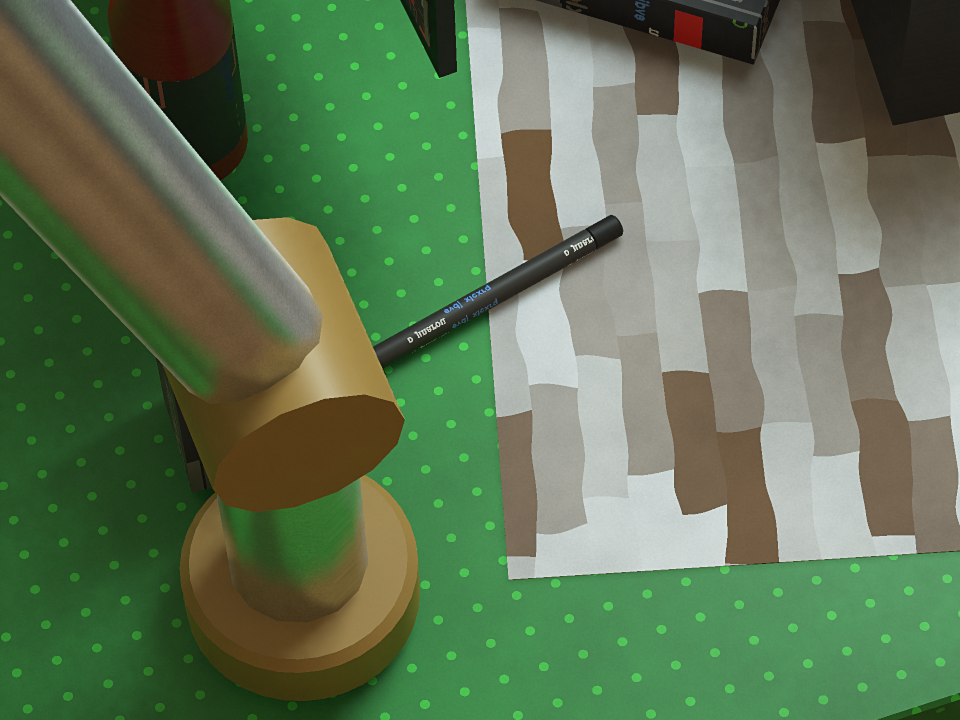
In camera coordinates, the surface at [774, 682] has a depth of 1.4 meters.
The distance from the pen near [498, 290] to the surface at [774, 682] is 0.2 meters.
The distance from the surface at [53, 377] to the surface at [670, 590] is 0.3 meters.
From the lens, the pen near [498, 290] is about 1.5 meters away.
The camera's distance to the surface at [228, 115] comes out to 1.5 meters.
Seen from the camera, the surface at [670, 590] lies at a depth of 1.5 meters.
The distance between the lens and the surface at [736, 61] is 1.6 meters.
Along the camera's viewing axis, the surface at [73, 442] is 1.5 meters out.
